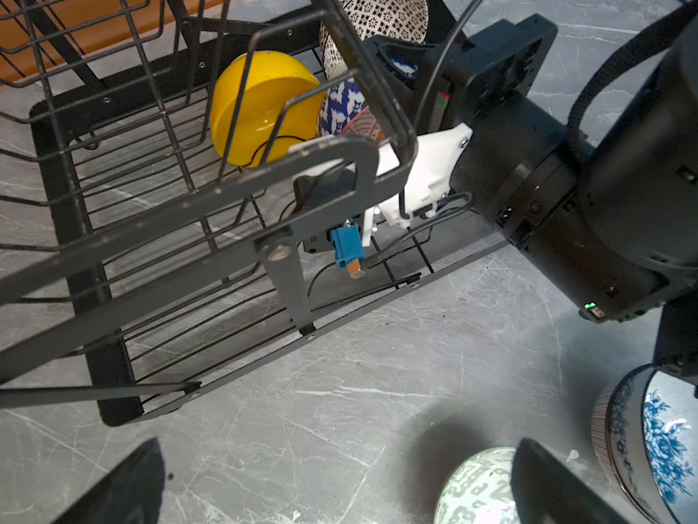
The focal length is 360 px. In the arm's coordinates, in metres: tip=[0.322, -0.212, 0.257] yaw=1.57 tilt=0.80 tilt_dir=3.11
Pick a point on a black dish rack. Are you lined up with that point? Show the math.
Black dish rack: pixel (208, 263)
Spot straight below the gripper: (328, 410)
Gap right in the image ≈ -0.038 m
Gap up in the image ≈ 0.051 m
Image right, in the arm's axes = (cos(yaw), sin(yaw)) = (cos(1.57), sin(1.57)) = (0.001, 1.000)
Image up, in the arm's axes = (-sin(yaw), cos(yaw)) = (-1.000, 0.001)
Move = gap right * image right + gap up * image up = -0.038 * (0.001, 1.000) + 0.051 * (-1.000, 0.001) = (-0.051, -0.038) m
New position = tip + move = (0.322, -0.212) + (-0.051, -0.038) = (0.271, -0.250) m
Length of the move = sqrt((-0.051)^2 + (-0.038)^2) = 0.064 m
Lined up (within 0.02 m)? 0.064 >= 0.02, so no
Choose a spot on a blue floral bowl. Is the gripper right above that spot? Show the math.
Blue floral bowl: pixel (680, 452)
Spot straight below the gripper: (328, 410)
Gap right in the image ≈ 0.289 m
Gap up in the image ≈ -0.032 m
Image right, in the arm's axes = (cos(yaw), sin(yaw)) = (cos(1.57), sin(1.57)) = (0.001, 1.000)
Image up, in the arm's axes = (-sin(yaw), cos(yaw)) = (-1.000, 0.001)
Move = gap right * image right + gap up * image up = 0.289 * (0.001, 1.000) + (-0.032) * (-1.000, 0.001) = (0.032, 0.289) m
New position = tip + move = (0.322, -0.212) + (0.032, 0.289) = (0.354, 0.077) m
Length of the move = sqrt(0.032^2 + 0.289^2) = 0.291 m
Lined up (within 0.02 m)? 0.291 >= 0.02, so no
